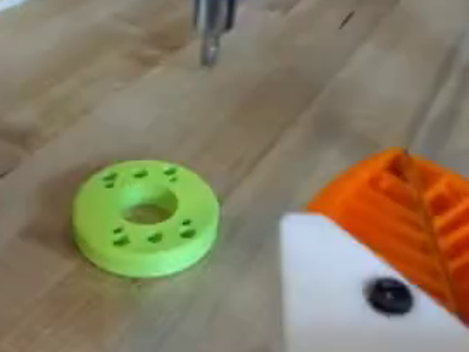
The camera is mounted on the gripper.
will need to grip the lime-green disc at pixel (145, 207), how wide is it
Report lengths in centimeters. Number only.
8.6
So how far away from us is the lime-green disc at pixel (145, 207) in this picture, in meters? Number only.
0.397
